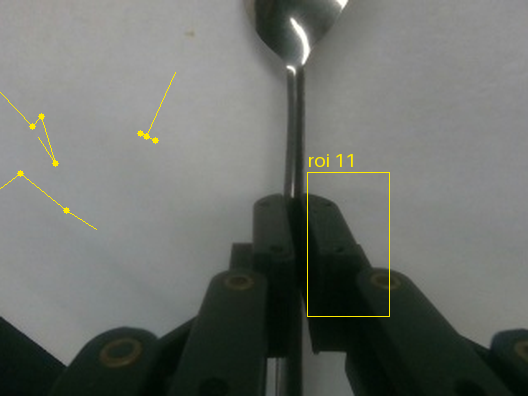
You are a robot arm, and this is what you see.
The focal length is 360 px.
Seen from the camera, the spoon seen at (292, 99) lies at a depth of 11.1 cm.
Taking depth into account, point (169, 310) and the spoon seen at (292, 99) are 8.1 cm apart.
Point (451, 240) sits 11.6 cm from the camera.
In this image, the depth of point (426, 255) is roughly 11.7 cm.
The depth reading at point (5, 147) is 12.0 cm.
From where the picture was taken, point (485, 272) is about 11.7 cm away.
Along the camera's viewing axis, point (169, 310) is 12.2 cm out.
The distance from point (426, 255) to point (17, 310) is 14.2 cm.
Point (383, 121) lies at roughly 11.4 cm from the camera.
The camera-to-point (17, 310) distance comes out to 12.4 cm.
